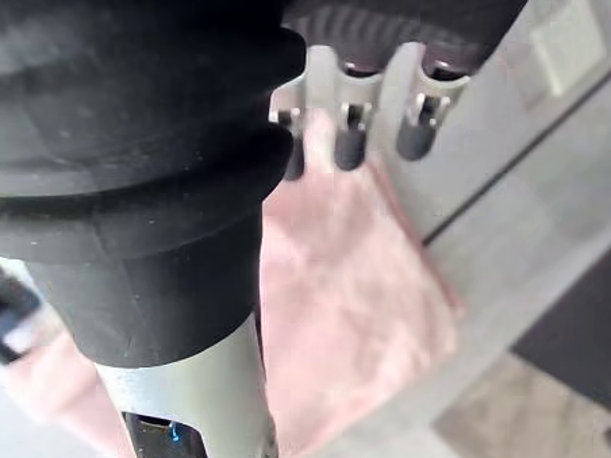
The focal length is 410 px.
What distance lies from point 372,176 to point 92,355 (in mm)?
406

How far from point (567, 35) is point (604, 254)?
0.304 meters

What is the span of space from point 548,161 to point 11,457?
0.701 meters

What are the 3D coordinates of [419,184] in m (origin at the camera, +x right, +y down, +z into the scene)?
(0.138, -0.053, 0.483)

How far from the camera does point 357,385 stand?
0.448m

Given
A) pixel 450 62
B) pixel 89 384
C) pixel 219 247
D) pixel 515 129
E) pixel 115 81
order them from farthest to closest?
pixel 515 129 > pixel 89 384 > pixel 450 62 > pixel 219 247 > pixel 115 81

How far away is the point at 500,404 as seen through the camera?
1.713 feet

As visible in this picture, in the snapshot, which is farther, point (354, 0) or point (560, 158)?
point (560, 158)

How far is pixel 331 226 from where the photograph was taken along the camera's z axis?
1.430ft

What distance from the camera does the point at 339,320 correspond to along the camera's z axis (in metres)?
0.423

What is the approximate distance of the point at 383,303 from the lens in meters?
0.432

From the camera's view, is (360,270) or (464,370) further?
(464,370)

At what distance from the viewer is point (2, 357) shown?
0.365 m

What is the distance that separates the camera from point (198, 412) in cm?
8.2

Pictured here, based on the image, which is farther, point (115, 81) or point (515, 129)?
point (515, 129)

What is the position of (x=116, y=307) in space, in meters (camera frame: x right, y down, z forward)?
(-0.029, 0.012, 0.066)

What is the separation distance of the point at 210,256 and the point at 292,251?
0.356 meters

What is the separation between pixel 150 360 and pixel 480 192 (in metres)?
0.518

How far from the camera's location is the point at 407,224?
0.486 m

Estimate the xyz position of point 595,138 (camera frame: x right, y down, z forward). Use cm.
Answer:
(41.7, -13.0, 56.5)

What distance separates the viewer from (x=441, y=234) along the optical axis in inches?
20.19

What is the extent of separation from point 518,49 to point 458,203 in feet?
0.660

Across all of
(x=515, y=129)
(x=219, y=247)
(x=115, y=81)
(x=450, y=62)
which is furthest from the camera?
(x=515, y=129)
